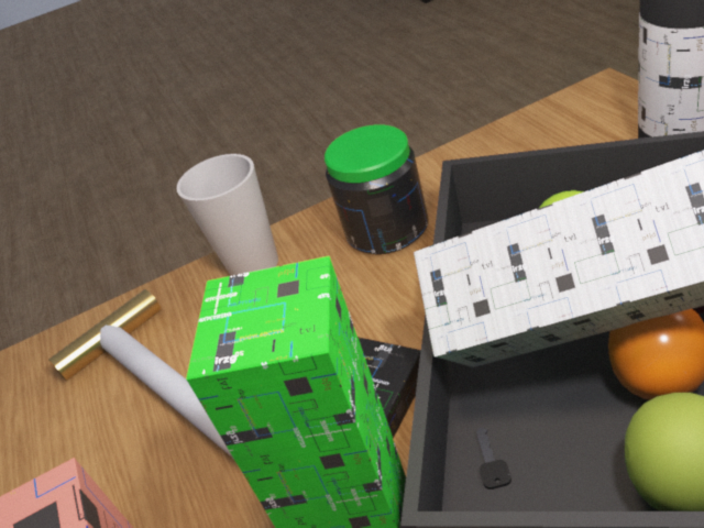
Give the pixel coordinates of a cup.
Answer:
(230, 212)

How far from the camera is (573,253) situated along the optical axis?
1.474ft

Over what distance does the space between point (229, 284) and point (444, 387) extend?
22.6cm

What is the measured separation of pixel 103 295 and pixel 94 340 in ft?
4.480

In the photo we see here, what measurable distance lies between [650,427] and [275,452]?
0.224 metres

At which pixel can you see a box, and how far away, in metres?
[296,398], 0.348 metres

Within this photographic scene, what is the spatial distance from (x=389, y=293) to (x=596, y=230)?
26.6 centimetres

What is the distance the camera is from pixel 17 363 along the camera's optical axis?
2.414 ft

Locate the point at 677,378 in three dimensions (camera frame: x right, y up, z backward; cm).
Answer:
(21.8, -7.7, -47.0)

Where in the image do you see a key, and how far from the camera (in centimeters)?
[492, 465], 50.4 centimeters

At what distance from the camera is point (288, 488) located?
1.302 feet

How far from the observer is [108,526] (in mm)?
436

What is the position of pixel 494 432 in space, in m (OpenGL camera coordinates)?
(0.106, -0.126, -0.528)

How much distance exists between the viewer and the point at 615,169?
656 millimetres

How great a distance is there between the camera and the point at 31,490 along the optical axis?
1.403 ft

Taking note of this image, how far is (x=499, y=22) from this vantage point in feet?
8.942

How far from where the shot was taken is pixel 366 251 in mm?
721
